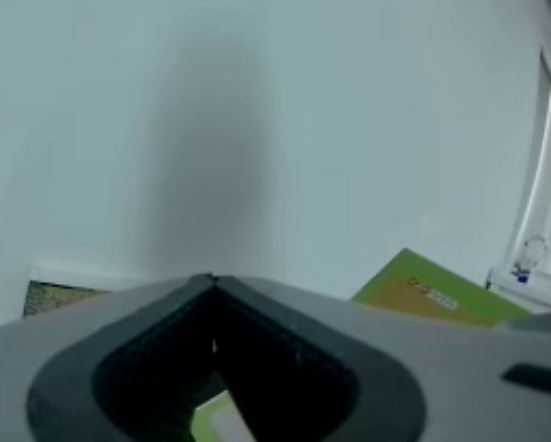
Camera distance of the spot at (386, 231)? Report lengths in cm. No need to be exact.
I'd say 91 centimeters.

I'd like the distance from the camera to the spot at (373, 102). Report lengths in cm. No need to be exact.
It's roughly 73 centimeters from the lens.

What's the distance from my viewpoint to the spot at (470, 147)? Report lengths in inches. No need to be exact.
44 inches or so.

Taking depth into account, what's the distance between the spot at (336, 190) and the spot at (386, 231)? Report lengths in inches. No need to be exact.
Straight line: 10 inches.

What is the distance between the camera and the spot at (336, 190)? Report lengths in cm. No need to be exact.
Roughly 74 centimeters from the viewpoint.

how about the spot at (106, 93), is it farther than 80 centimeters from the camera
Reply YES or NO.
NO.

